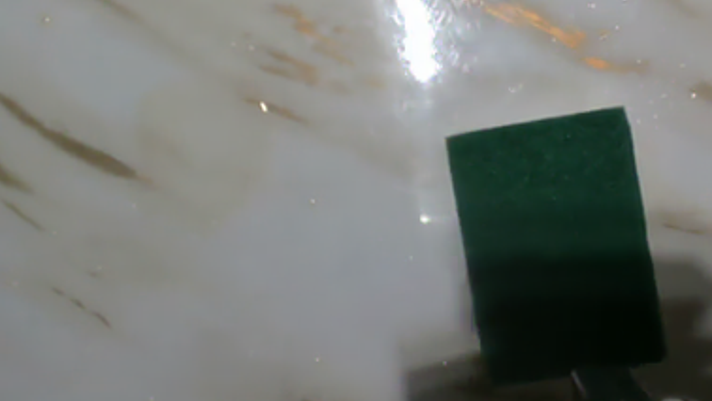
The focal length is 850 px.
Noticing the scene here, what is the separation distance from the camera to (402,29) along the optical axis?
0.35 meters

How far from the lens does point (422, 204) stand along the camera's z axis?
0.35 meters

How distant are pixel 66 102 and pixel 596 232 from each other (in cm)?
22.2

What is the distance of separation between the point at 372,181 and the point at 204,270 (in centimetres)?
7.9

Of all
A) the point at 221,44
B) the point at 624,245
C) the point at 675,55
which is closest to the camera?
the point at 624,245

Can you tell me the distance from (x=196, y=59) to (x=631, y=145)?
180 millimetres

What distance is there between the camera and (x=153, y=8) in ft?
1.19

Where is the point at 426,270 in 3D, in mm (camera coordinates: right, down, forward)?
(29, 29, 355)

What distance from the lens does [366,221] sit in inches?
14.07

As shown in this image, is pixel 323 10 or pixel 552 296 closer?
pixel 552 296

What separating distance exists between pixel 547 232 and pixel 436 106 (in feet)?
0.24

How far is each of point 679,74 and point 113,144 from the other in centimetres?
23.5

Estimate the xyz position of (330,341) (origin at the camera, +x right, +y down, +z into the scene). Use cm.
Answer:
(-1.0, 5.9, 36.2)

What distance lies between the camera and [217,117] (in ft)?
1.19

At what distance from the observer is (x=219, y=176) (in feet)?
1.19

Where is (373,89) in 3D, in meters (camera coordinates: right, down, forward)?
(0.007, -0.046, 0.353)

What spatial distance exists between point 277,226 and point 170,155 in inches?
2.09

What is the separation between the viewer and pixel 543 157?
31.7cm

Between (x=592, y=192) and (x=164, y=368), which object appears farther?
(x=164, y=368)

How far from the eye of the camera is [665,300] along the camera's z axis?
0.34 meters

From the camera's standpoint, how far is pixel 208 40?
1.185ft

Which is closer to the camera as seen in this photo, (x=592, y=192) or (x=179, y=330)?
(x=592, y=192)

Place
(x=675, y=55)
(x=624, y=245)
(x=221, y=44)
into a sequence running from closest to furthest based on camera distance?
1. (x=624, y=245)
2. (x=675, y=55)
3. (x=221, y=44)
